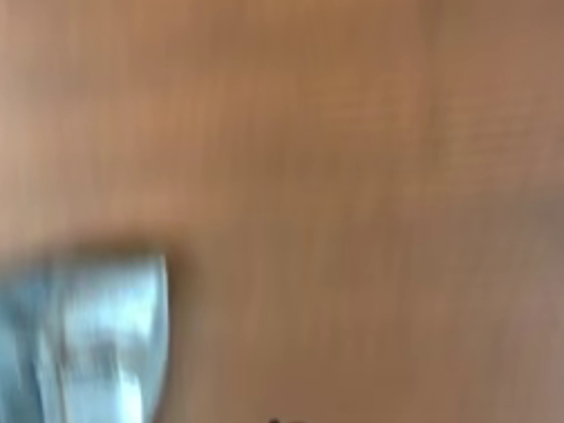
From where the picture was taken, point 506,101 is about 20.8cm away.
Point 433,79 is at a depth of 20.7cm.
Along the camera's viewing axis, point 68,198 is 21.9cm out.
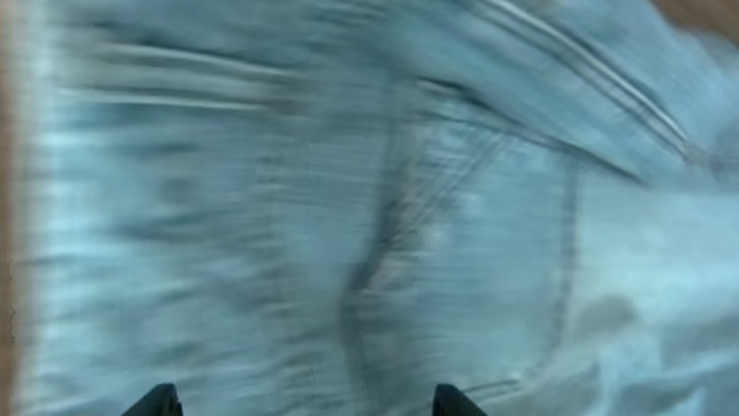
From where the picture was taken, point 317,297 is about 18.4cm away.
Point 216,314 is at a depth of 17.1cm.
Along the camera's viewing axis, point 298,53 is 16.1cm out.
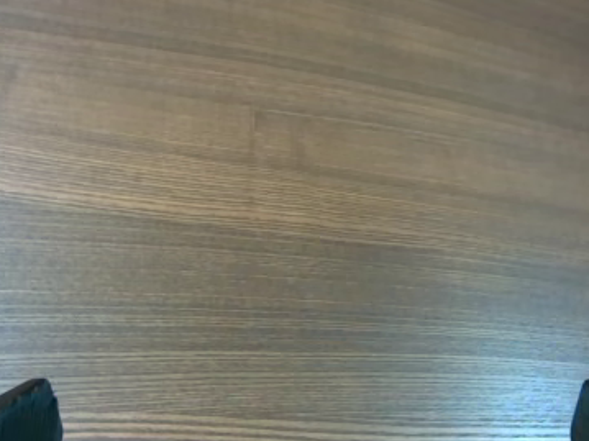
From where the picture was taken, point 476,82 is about 50.2cm away.
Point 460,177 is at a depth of 44.0cm.
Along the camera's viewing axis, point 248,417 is 30.6cm out.
